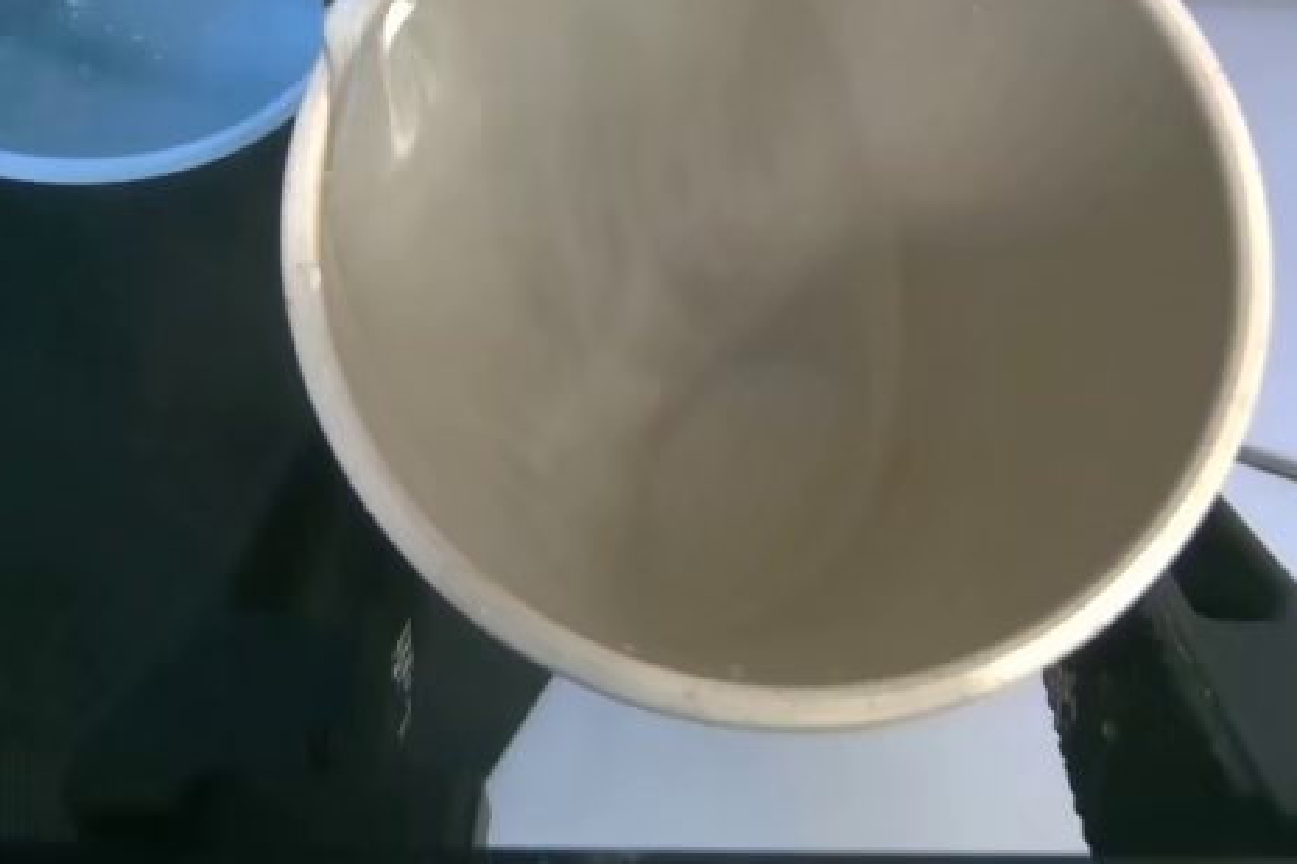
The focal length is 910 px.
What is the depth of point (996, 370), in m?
0.11
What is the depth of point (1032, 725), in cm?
28.9
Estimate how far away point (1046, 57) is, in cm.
9.4
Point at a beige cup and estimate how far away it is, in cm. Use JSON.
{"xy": [775, 236], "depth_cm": 12.5}
